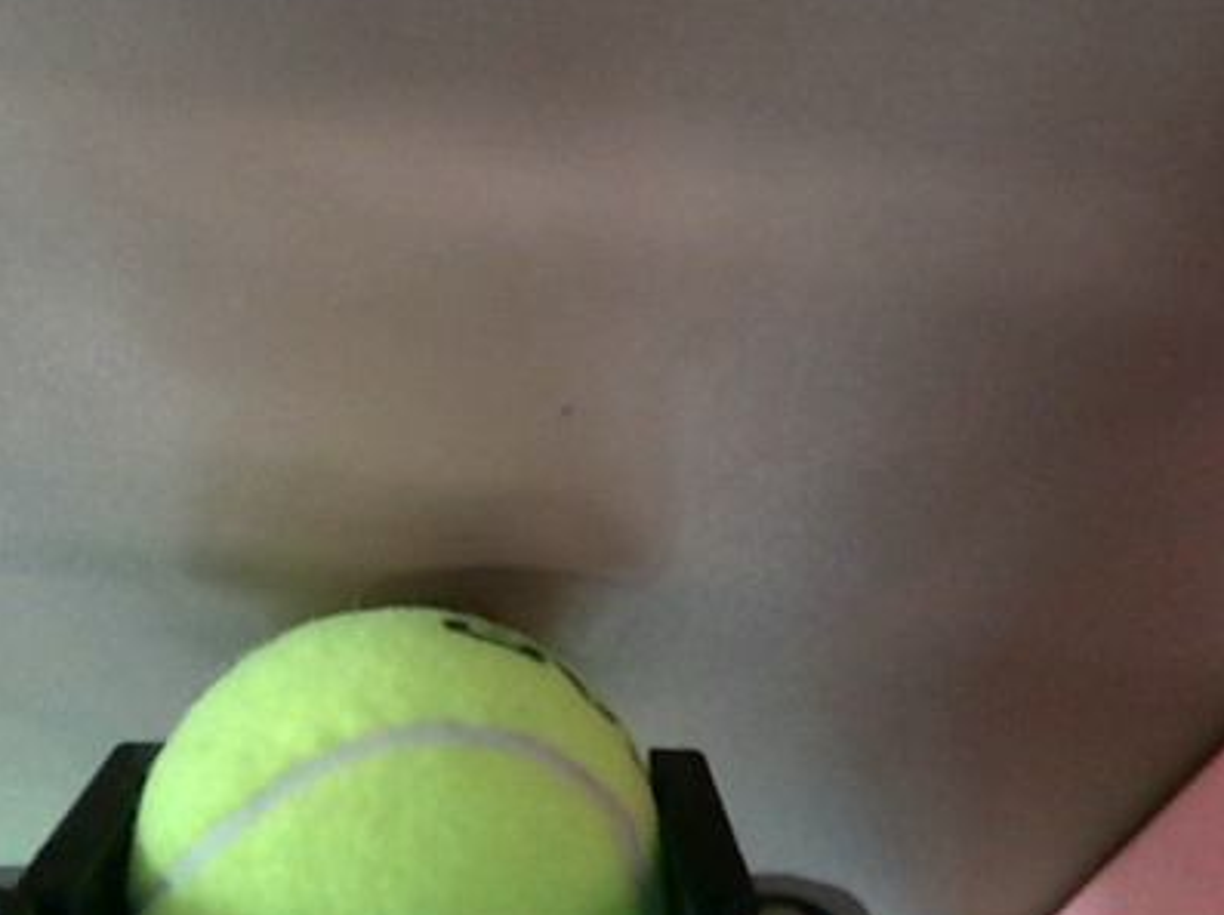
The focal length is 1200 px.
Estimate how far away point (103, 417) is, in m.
0.134
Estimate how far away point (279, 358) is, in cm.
12.9
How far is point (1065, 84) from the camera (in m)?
0.107
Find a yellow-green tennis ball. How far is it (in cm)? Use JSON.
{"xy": [396, 904], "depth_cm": 11.5}
